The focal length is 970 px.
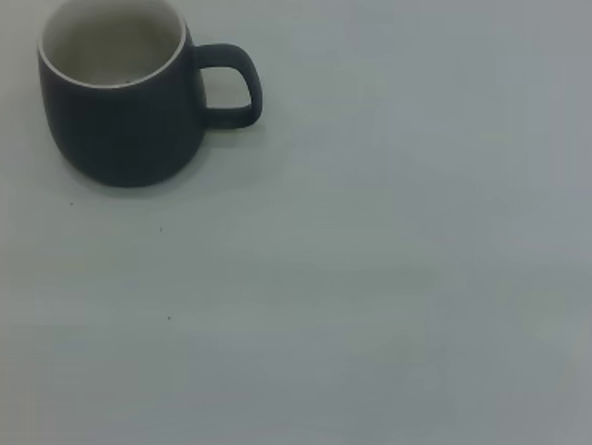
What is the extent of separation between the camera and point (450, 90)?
24.43 inches

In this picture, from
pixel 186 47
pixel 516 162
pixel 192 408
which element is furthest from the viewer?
pixel 516 162

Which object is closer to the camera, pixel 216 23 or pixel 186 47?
pixel 186 47

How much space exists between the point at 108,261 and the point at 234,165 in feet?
0.319

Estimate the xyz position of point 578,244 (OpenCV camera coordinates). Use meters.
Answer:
(0.160, 0.012, 0.557)

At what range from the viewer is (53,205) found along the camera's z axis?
22.28 inches

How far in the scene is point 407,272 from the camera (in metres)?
0.544

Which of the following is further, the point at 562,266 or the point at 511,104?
the point at 511,104

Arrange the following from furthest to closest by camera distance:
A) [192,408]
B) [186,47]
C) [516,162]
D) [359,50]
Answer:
[359,50] > [516,162] > [186,47] > [192,408]

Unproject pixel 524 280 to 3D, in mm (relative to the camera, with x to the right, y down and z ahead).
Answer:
(127, 33, 542)

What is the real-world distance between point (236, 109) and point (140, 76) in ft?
0.198

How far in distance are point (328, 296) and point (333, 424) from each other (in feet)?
0.248

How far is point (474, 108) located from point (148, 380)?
0.873ft

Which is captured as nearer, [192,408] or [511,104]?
[192,408]

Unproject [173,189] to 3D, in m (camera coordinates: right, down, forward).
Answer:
(-0.072, -0.019, 0.574)

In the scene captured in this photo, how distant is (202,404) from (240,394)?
0.020m

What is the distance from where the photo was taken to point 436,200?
0.572 meters

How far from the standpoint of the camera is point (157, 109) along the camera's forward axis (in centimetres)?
53.3

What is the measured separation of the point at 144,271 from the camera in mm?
542

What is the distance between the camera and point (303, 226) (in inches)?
22.09

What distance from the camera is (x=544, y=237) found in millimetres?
559

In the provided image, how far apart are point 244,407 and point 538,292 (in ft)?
0.575

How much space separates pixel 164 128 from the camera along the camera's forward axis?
54.6cm
